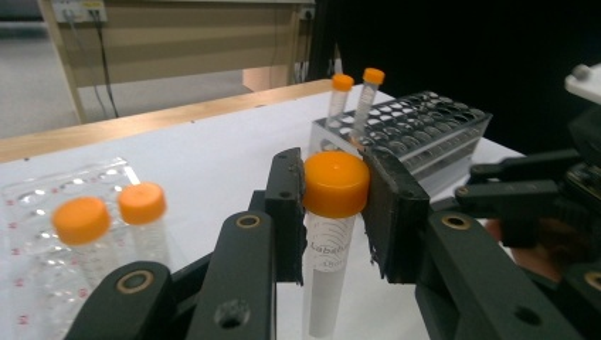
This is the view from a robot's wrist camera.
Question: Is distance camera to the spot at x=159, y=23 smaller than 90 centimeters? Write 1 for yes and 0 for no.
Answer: 0

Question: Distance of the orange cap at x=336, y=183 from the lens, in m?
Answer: 0.10 meters

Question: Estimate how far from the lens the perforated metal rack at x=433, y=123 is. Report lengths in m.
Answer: 0.37 meters

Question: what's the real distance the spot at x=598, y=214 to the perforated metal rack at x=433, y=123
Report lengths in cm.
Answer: 24 centimeters

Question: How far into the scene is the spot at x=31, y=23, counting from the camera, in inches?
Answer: 122 inches

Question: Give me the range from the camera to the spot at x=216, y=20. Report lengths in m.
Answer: 1.51 meters

